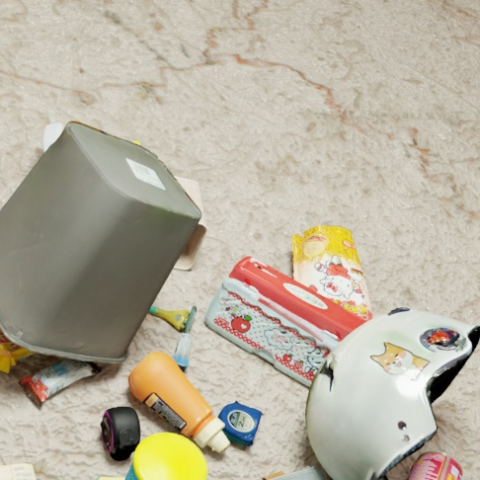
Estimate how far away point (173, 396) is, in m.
1.084
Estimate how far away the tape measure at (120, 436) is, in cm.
106.6
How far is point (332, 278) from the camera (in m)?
1.294
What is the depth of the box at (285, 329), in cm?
124.8
